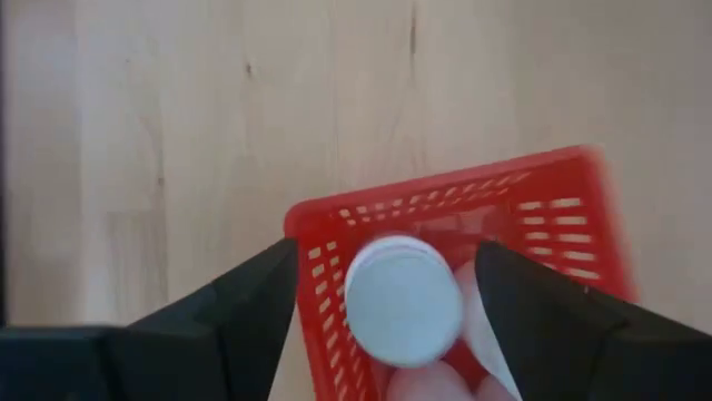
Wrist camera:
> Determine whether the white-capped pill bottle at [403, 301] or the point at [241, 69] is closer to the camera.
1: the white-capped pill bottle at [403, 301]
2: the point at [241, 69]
1
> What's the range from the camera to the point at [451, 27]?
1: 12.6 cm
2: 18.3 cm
2
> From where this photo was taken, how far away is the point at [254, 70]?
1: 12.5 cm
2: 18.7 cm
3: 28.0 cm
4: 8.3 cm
2
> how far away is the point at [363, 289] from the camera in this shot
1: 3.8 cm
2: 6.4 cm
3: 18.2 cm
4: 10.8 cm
4
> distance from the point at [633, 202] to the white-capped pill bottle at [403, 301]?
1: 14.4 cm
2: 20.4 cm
1
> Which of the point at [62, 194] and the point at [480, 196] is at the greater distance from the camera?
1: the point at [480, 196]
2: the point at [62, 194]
2
